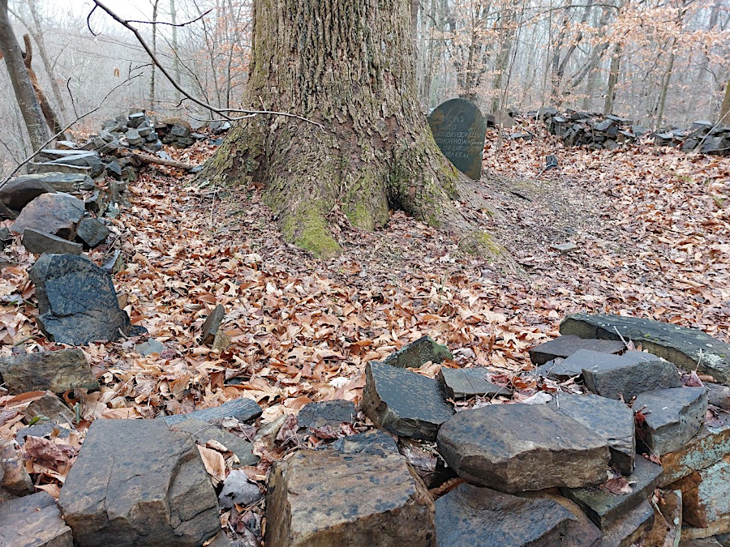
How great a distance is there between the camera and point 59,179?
4723mm

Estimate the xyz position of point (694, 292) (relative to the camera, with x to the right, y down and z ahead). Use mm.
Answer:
(3870, 228, 5156)

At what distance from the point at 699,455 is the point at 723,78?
90.1 feet

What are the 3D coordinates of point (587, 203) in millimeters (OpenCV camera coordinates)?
(3926, -1230, 7746)

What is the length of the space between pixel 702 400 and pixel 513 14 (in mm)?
12744

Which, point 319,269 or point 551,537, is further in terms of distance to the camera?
point 319,269

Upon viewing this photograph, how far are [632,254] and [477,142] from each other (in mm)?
3369

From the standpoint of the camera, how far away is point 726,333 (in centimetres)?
411

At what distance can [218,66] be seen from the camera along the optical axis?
1493 centimetres

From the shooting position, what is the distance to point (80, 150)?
236 inches

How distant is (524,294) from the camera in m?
4.74

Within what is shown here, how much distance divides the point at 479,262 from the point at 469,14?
1423 cm

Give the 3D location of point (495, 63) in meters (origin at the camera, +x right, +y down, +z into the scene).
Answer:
(5.27, -8.50, 17.78)

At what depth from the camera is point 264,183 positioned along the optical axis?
6070mm

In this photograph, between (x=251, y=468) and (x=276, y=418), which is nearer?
(x=251, y=468)

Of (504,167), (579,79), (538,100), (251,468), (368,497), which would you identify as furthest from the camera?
(538,100)

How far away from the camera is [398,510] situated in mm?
1465

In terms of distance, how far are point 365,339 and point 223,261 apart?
194 centimetres

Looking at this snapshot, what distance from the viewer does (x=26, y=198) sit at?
169 inches

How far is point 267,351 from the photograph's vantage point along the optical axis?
11.5 feet

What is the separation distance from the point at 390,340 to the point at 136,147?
5.89 metres

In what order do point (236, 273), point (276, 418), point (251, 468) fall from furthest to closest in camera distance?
1. point (236, 273)
2. point (276, 418)
3. point (251, 468)

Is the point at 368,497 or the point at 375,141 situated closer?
the point at 368,497
